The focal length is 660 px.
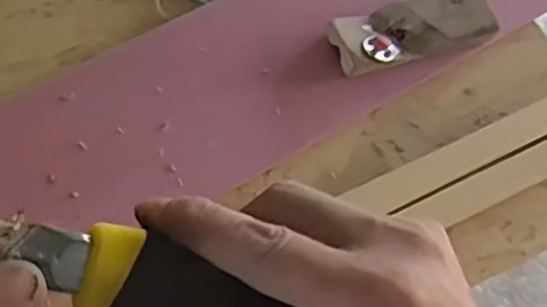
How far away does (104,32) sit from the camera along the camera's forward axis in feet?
1.979

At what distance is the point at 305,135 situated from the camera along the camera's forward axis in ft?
1.945

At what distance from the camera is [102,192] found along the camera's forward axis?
53.2cm

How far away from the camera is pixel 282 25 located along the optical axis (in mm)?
631

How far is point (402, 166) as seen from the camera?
1.975ft

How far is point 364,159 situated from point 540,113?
0.162 meters

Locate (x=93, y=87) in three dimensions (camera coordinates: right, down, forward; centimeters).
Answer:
(-16.1, -5.9, 57.0)

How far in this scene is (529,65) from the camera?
66.3 cm

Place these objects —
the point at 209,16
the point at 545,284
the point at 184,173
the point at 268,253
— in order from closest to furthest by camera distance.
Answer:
the point at 268,253, the point at 184,173, the point at 209,16, the point at 545,284

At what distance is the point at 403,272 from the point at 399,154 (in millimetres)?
410

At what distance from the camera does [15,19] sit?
0.593 m

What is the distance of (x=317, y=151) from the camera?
59.2 cm

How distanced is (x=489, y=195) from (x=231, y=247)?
0.437m

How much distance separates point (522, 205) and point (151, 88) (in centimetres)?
33.8

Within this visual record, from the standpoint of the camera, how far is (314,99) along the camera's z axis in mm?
603

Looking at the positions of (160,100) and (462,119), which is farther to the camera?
(462,119)

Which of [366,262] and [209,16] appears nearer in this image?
[366,262]

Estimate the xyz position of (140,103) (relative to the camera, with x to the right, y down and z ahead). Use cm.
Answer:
(-11.8, -4.4, 57.0)

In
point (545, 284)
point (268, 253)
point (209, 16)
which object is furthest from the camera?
point (545, 284)

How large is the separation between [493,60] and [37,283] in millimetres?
558

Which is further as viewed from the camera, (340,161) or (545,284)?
(545,284)

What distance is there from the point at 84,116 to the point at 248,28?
0.586ft

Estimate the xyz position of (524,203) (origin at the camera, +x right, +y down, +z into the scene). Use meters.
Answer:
(0.213, 0.041, 0.608)
